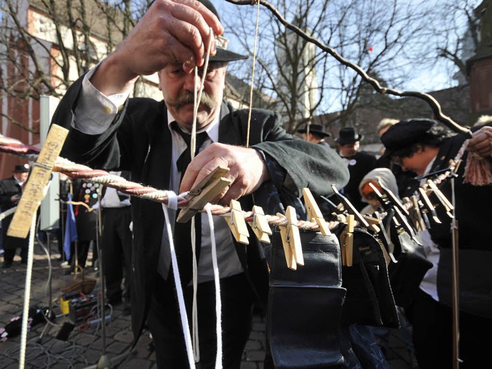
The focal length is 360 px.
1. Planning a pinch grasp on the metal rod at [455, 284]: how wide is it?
~0.015 m
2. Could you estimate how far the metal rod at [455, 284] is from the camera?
~0.910 m
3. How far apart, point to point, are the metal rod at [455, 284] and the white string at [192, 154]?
~0.780 m
